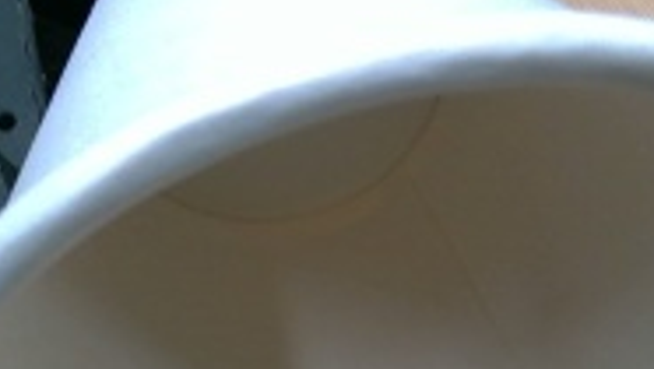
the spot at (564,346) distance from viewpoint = 0.09 m
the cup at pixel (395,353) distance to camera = 0.10 m
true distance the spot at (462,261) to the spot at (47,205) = 0.07 m
